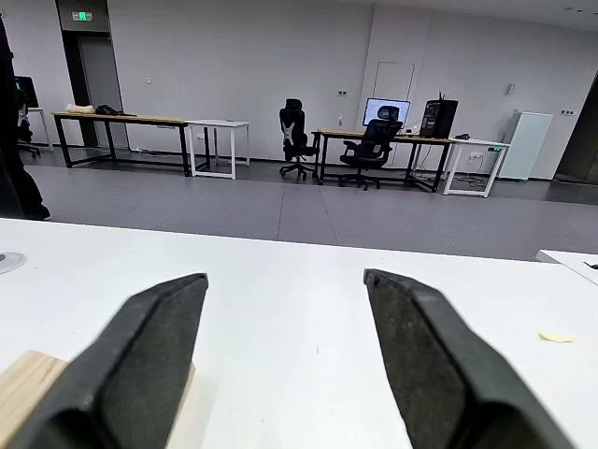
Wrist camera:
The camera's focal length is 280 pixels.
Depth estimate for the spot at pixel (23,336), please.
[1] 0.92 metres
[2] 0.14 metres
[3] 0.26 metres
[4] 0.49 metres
3

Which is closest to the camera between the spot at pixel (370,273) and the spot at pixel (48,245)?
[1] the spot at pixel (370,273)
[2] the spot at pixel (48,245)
1

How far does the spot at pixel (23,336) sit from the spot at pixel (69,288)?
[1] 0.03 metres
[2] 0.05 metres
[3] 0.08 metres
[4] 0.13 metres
3

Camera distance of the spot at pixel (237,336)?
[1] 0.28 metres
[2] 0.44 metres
1

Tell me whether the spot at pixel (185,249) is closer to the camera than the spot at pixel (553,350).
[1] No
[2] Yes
1

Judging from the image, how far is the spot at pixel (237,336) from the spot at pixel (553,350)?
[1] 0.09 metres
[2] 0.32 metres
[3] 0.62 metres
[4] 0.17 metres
2

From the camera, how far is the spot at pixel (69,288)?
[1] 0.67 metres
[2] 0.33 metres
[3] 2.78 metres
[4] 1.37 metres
2

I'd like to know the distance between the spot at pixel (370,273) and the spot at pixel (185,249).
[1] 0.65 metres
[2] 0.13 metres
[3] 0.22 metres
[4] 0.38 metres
4

